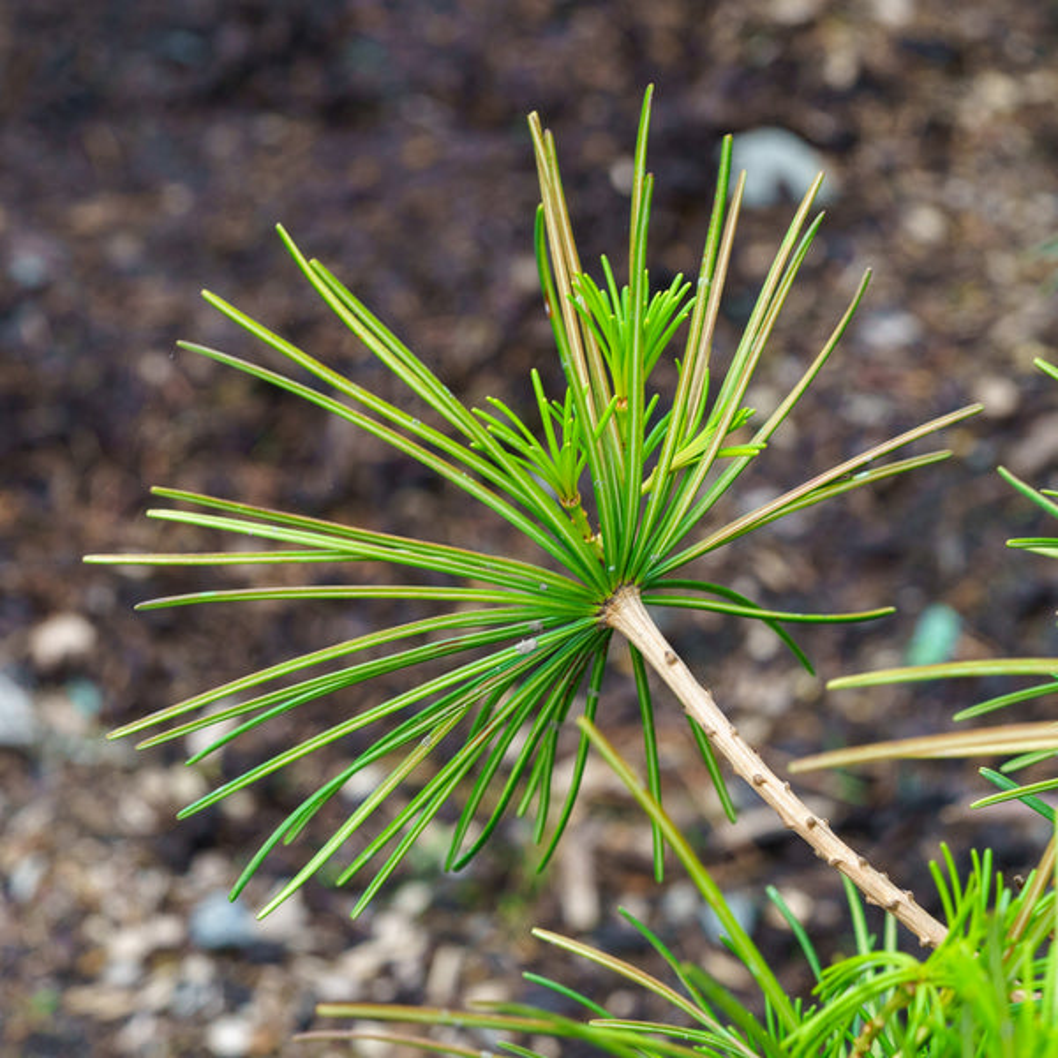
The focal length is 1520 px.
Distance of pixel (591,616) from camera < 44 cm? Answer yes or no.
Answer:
yes
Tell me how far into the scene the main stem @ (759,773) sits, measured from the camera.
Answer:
Roughly 25.8 cm.
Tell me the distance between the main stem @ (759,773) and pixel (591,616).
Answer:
Just about 4.7 cm.
